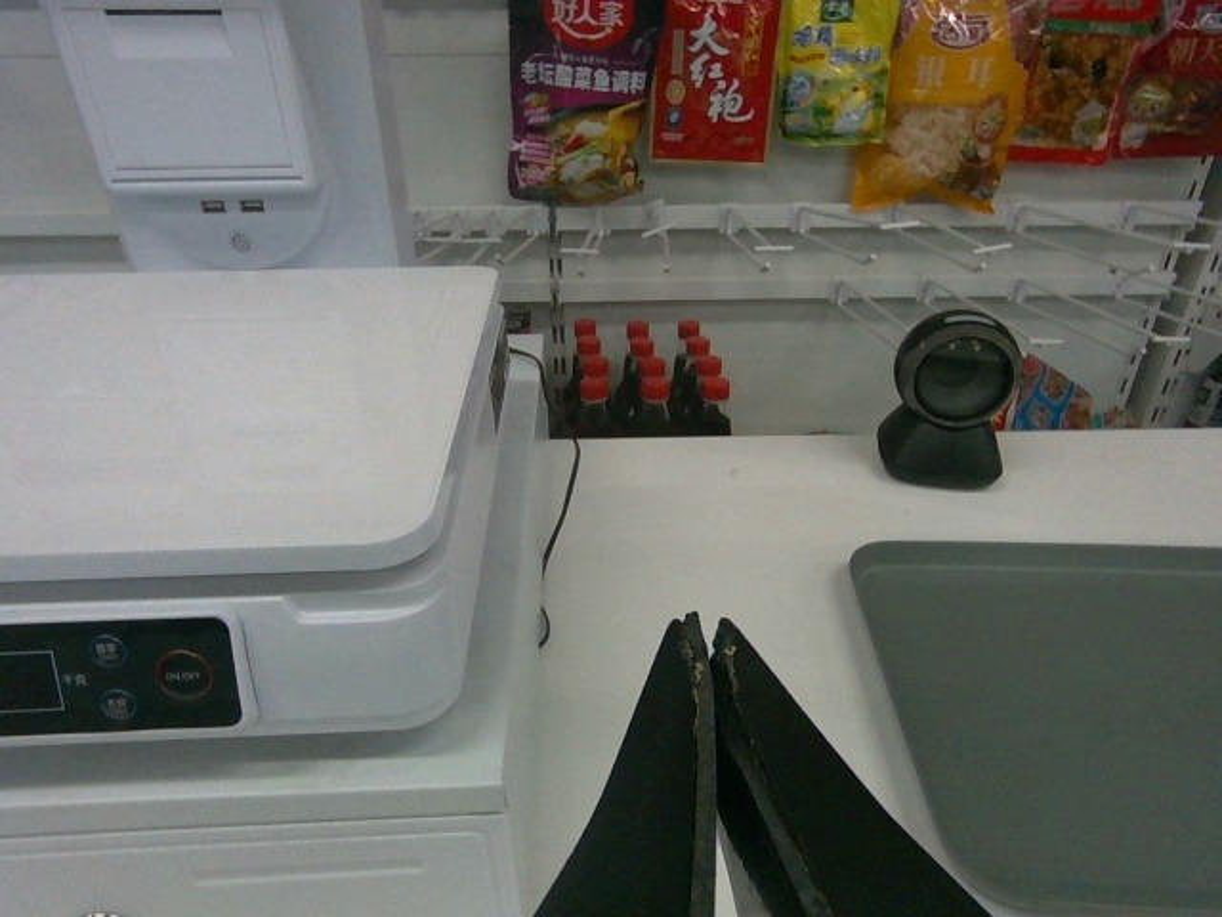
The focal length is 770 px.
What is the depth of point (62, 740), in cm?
23.7
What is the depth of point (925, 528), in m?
0.577
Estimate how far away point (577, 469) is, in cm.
64.4
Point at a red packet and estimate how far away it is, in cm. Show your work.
Position in the image: (718, 46)
Opposite edges: (658, 75), (772, 84)
Size in the image = sqrt((772 - 658)^2 + (84 - 75)^2) = 114 px
Physical size: about 13.8 cm
Distance from the camera = focal length * physical size / size in the image = 770 * 13.8 / 114 = 93.2 cm
